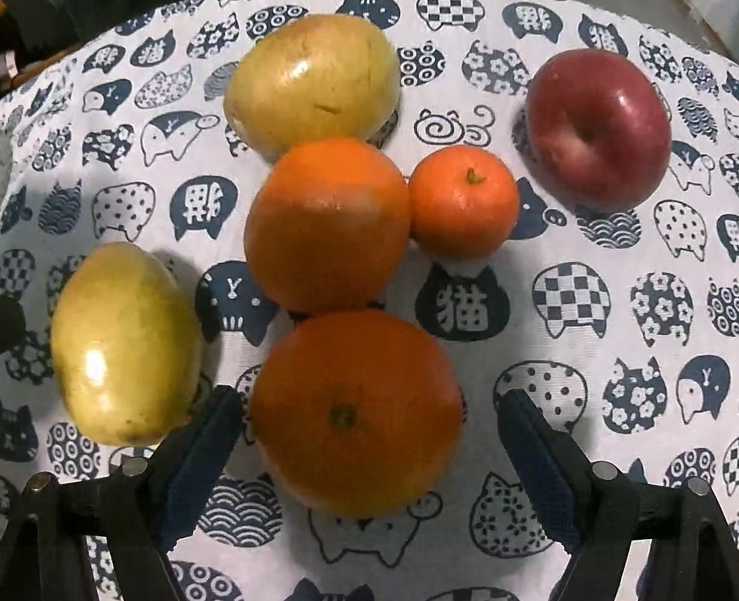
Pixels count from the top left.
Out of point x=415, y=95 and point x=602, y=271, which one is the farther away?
point x=415, y=95
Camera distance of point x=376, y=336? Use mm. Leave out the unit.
103
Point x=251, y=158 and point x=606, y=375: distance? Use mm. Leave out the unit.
193
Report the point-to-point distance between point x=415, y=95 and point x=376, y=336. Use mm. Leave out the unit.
138
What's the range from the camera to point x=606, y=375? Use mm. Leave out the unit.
135
